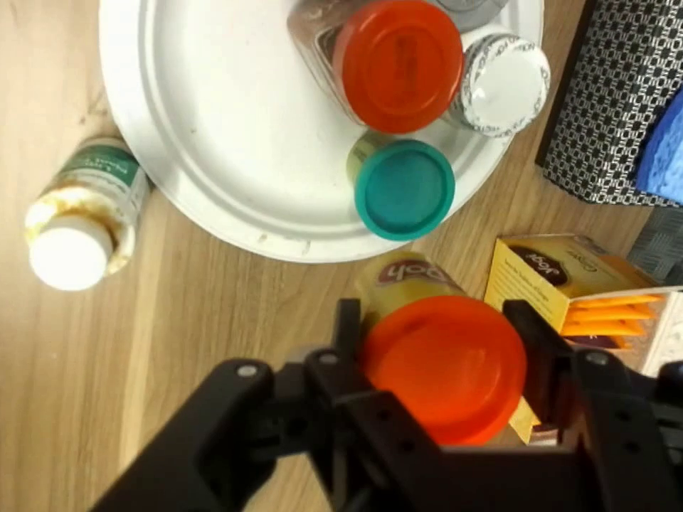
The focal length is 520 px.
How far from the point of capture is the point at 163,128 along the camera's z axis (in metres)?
0.26

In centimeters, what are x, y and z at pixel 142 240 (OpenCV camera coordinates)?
(-11.3, -0.9, 29.7)

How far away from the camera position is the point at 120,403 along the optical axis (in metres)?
0.35

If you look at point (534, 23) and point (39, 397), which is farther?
point (39, 397)

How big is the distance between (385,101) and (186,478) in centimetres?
13.6

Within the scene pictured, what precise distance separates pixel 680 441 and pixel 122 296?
285mm

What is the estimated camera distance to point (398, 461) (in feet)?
0.27

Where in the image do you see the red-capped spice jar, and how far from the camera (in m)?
(399, 65), 0.175 m

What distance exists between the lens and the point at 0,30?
0.24 meters

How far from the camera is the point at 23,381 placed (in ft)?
1.06

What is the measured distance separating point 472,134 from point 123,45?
7.26 inches

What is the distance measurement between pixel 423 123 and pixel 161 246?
0.595 ft

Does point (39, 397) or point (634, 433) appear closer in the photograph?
point (634, 433)

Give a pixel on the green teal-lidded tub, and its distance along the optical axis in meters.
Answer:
[405,190], 0.259 meters

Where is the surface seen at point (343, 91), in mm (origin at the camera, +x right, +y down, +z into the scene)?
(1, -56, 177)

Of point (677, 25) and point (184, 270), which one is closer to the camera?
point (677, 25)

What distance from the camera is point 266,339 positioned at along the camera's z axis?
349 millimetres

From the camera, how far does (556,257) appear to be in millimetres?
327

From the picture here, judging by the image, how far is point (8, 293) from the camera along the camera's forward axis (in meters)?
0.29
